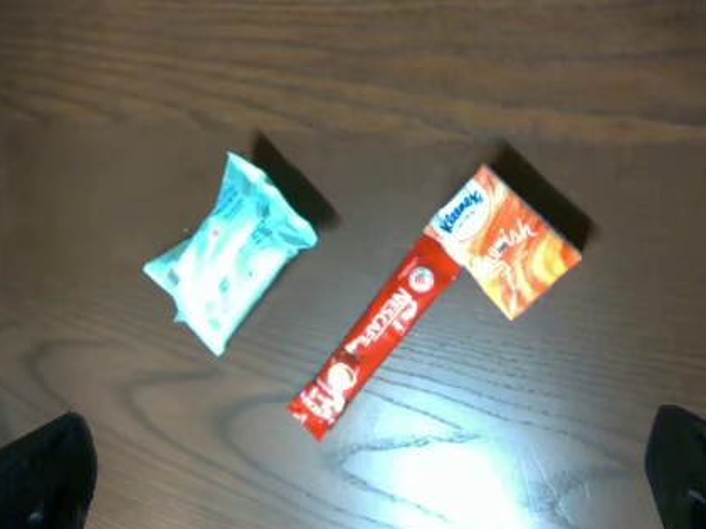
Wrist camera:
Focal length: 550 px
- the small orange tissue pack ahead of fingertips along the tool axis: 20.2 centimetres
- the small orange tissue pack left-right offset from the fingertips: right 7.1 centimetres
